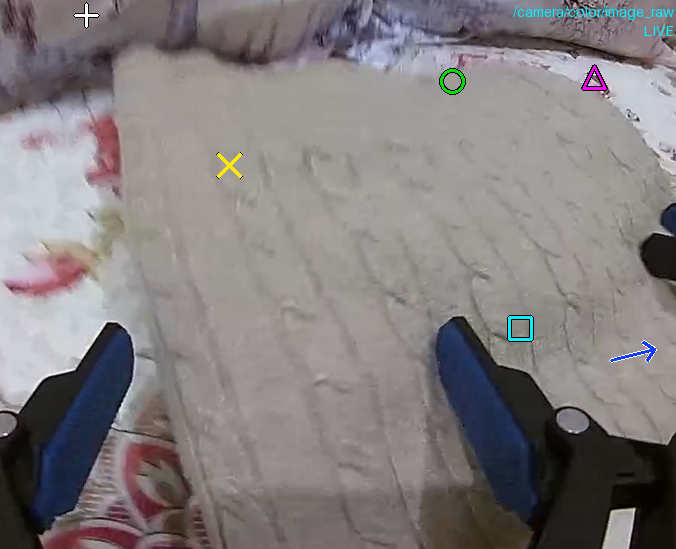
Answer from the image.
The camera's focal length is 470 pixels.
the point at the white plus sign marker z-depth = 196 millimeters
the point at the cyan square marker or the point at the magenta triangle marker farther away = the point at the magenta triangle marker
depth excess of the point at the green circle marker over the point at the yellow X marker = 75 millimeters
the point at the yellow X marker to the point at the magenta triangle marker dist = 377 millimeters
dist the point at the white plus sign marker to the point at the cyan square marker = 249 millimeters
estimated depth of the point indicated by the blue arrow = 136 millimeters
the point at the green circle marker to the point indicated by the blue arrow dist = 160 millimeters
